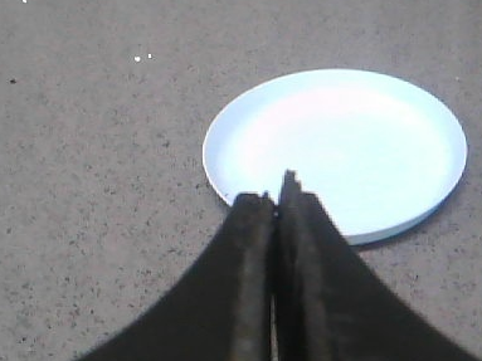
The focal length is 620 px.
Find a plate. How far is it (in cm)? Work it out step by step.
Position in the image: (371, 142)
Opposite edges: (220, 111), (453, 186)
Size in the image = √((453 - 220)² + (186 - 111)²) = 245 px
True size ≈ 18.2 cm
Distance = focal length × true size / size in the image = 620 × 18.2 / 245 = 46.1 cm
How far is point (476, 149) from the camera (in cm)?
44.9
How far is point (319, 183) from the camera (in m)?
0.431
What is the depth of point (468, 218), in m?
0.395
